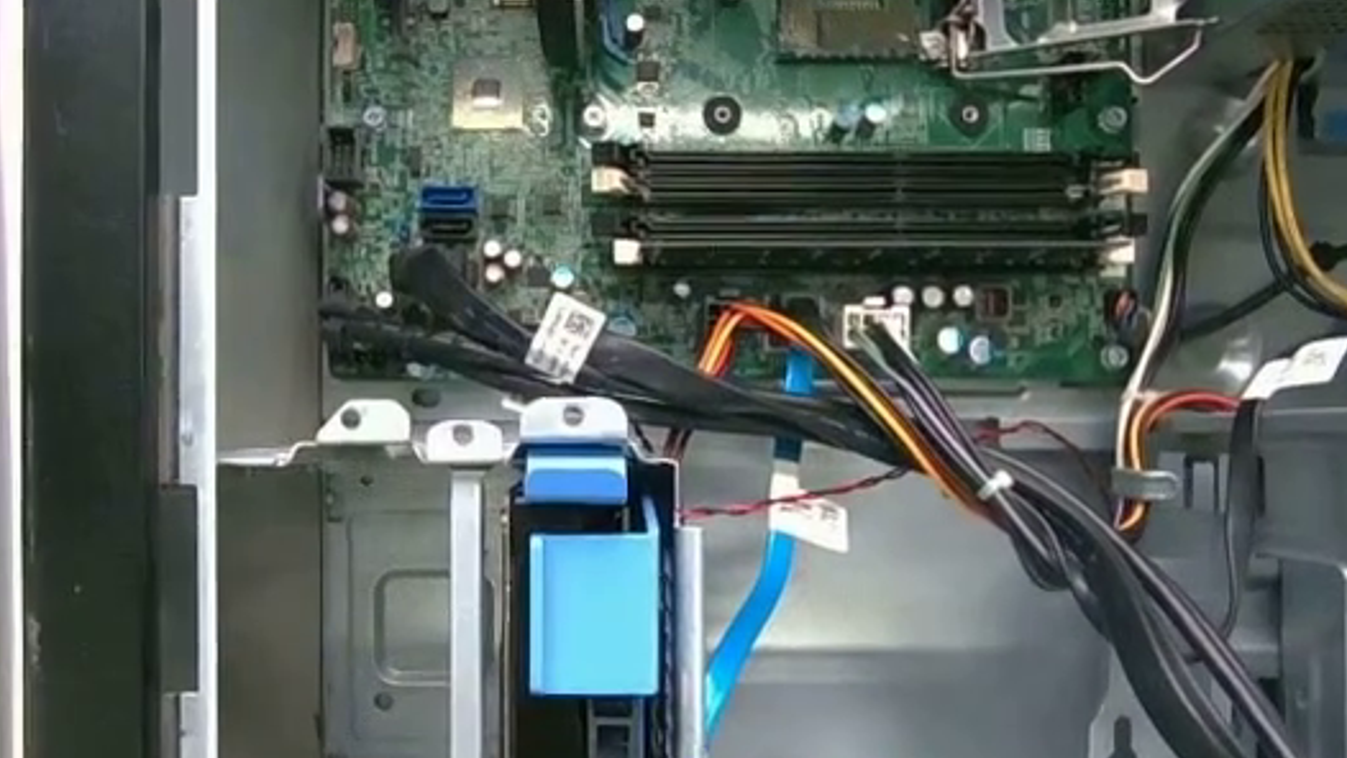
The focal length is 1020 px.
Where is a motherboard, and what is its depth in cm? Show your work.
Position in the image: (646, 70)
Opposite edges: (327, 86), (1134, 95)
Size in pixels = sqrt((1134 - 327)^2 + (95 - 86)^2) = 807 px
True size ≈ 24.3 cm
Depth = focal length * true size / size in pixels = 1020 * 24.3 / 807 = 30.7 cm
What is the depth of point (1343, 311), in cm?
27.1
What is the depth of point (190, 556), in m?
0.155
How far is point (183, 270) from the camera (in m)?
0.155
